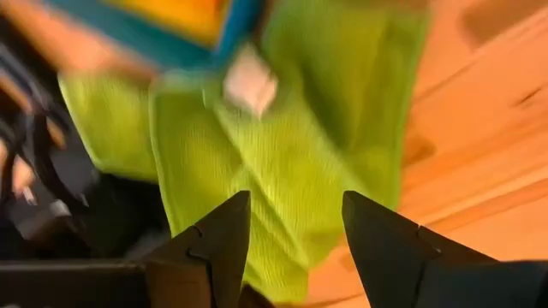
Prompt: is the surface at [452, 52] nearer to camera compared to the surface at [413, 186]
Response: yes

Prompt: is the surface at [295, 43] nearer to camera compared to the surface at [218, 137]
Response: yes

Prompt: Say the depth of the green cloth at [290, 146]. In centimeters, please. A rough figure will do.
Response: 16cm

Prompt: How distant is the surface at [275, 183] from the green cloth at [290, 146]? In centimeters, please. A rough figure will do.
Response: 2cm

